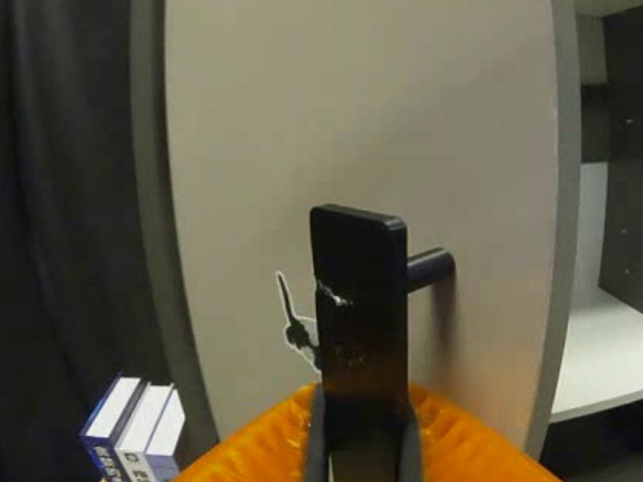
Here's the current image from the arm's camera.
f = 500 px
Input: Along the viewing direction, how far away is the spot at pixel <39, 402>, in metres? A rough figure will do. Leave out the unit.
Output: 0.72
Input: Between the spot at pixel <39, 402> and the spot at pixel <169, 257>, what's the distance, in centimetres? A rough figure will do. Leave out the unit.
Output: 68
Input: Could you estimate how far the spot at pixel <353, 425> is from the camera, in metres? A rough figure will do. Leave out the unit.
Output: 0.12
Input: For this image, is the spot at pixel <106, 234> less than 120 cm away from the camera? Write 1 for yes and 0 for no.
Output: 1
